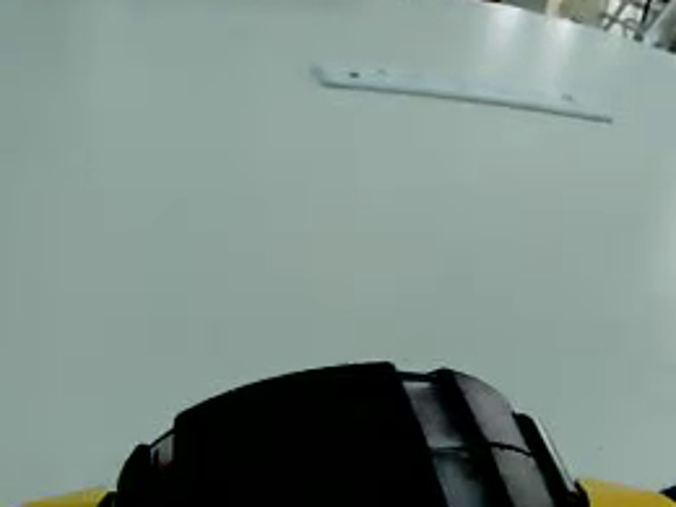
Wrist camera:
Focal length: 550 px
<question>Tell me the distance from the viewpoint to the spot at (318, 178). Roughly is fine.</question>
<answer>29 cm.</answer>
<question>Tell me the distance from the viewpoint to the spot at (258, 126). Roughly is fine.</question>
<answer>34 cm.</answer>
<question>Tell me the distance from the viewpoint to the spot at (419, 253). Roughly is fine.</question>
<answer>25 cm.</answer>
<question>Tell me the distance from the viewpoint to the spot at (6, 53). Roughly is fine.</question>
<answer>39 cm.</answer>
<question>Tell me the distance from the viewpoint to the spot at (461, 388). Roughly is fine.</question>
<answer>8 cm.</answer>
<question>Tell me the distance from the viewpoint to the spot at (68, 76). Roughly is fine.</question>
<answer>36 cm.</answer>
